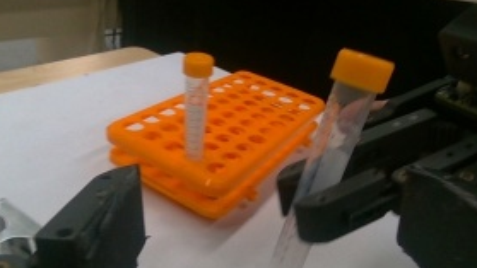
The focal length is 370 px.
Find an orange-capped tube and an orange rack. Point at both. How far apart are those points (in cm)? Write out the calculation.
Orange-capped tube: pixel (197, 60), depth: about 25.0 cm
Orange rack: pixel (262, 113), depth: about 38.9 cm
Offset across the image: about 5.5 cm
Depth offset = 38.9 - 25.0 = 13.9 cm
Straight-line distance = sqrt(offset across the image^2 + depth offset^2) = sqrt(5.5^2 + 13.9^2) = 14.9 cm
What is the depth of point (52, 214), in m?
0.290
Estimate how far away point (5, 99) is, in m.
0.416
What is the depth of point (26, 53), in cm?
163.5
